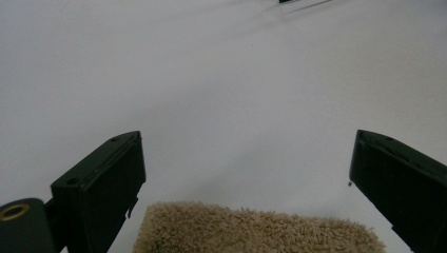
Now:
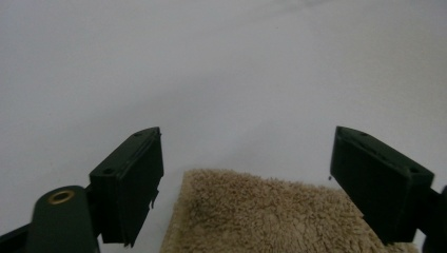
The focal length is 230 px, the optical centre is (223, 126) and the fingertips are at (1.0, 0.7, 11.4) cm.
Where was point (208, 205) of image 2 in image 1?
[170, 246]
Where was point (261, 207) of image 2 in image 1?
[229, 243]
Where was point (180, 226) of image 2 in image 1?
out of view
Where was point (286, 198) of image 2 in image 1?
[256, 232]
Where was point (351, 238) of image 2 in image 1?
out of view
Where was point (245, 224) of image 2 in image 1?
out of view
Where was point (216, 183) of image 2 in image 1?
[180, 220]
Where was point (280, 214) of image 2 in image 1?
[250, 250]
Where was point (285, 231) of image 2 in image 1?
out of view
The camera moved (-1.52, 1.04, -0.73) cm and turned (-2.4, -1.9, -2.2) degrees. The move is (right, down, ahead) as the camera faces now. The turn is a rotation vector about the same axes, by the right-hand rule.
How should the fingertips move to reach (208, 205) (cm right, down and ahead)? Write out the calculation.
Same point in image 1: (170, 246)
Lens distortion: small
With the camera's turn undone = (170, 246) rotated by (2.4, 1.9, 2.2) degrees = (175, 231)
Disparity in x = 175 - 208 = -33 px
Pixels from centre = 175 - 223 = -48 px
Depth = (focal length * move right - pixels from centre * move ahead) / disparity = (230 * (-1.52) - (-48) * (-0.73)) / (-33) = (-349.6 - 35.04) / (-33) = -384.64 / (-33) = 11.7 cm
Right of the camera = (x - centre x) * depth / focal length = (208 - 223) * 11.7 / 230 = -0.8 cm
Down from the camera = (y - centre y) * depth / focal length = (205 - 126) * 11.7 / 230 = 4.0 cm
From the fingertips = (right, down, depth) - fingertips = (-0.8, 4.0, 11.7) - (1.0, 0.7, 11.4) = (-1.8, 3.3, 0.3) cm
Between the fingers? no
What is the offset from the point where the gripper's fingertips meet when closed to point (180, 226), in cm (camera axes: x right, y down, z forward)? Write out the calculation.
Same point in image 1: out of view, so can't triangulate
Estimated depth ≈ 12.4 cm
Right of the camera = (x - centre x) * depth / focal length = (180 - 223) * 12.4 / 230 = -2.3 cm
Down from the camera = (y - centre y) * depth / focal length = (226 - 126) * 12.4 / 230 = 5.4 cm
From the fingertips = (right, down, depth) - fingertips = (-2.3, 5.4, 12.4) - (1.0, 0.7, 11.4) = (-3.3, 4.7, 1.0) cm
Between the fingers? no
